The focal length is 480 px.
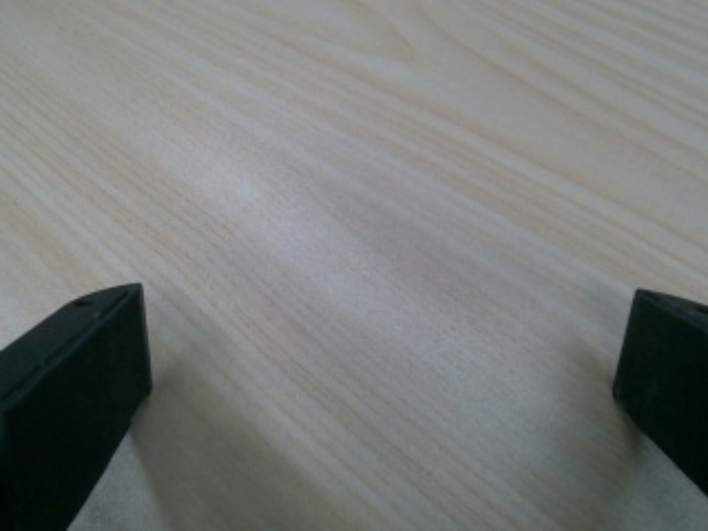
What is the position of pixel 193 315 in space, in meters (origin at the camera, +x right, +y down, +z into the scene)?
(-0.035, 0.011, 0.103)

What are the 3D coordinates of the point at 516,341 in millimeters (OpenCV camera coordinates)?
(34, 16, 104)

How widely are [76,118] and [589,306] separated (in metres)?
0.138

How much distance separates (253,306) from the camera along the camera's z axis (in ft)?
0.344

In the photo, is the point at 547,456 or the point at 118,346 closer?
the point at 118,346

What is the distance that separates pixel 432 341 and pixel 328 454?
0.103 feet

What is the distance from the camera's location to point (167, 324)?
0.102 meters

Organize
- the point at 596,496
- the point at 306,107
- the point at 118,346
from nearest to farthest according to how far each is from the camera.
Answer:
the point at 118,346
the point at 596,496
the point at 306,107

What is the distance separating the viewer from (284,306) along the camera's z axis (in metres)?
0.105

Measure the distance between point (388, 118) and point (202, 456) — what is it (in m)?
0.094

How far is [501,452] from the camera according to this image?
0.093 m

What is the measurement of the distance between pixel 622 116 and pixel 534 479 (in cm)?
10.0

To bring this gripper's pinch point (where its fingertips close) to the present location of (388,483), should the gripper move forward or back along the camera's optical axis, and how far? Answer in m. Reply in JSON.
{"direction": "back", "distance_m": 0.023}

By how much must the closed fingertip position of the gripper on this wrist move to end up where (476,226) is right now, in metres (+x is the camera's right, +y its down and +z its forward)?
(0.025, -0.016, 0.003)

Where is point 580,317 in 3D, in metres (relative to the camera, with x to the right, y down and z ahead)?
(0.049, 0.011, 0.107)

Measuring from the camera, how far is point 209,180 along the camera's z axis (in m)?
0.119

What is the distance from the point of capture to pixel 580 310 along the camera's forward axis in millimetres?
107

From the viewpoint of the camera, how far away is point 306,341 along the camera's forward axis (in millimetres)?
102

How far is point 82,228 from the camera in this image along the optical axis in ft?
0.367

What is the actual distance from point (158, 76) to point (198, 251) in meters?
0.060

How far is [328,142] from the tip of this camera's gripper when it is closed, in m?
0.042

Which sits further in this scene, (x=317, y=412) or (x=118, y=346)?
(x=317, y=412)

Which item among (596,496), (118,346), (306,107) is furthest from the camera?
(306,107)

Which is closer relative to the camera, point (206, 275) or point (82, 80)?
point (206, 275)

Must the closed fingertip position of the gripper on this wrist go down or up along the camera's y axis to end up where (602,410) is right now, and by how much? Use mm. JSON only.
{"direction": "down", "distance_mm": 23}

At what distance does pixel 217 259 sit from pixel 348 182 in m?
0.037

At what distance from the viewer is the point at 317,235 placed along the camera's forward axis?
0.113 meters
